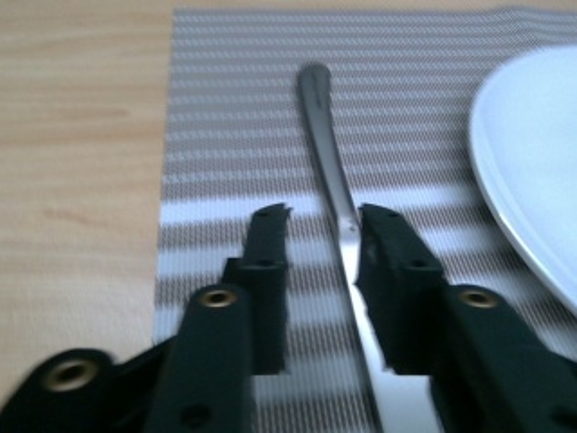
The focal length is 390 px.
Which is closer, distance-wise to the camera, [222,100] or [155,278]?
[155,278]

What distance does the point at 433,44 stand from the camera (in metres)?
0.240

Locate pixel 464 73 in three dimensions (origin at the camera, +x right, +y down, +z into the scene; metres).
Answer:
(0.101, -0.083, 0.226)

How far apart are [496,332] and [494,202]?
99 mm

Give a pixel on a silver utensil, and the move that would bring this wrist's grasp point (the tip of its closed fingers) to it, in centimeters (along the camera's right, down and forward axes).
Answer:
[321,116], offset (0.7, -5.6, 7.4)

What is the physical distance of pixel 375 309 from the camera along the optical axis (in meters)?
0.088

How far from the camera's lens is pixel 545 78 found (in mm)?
206

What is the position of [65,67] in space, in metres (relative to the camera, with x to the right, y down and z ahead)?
(-0.116, -0.078, 0.202)

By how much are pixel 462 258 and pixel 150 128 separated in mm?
147

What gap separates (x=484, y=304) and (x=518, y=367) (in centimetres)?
1.7

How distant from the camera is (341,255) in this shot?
14.8 centimetres

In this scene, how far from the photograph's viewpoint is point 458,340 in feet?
0.209

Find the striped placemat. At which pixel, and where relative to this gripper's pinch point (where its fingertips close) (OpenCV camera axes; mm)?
(246, 89), offset (-31, -74, 89)

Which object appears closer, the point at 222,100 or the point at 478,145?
the point at 478,145

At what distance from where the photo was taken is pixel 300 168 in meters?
0.174

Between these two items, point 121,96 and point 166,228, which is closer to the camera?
point 166,228

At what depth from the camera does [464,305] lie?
0.069m

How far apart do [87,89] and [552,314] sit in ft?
0.744

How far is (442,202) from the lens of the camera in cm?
17.0
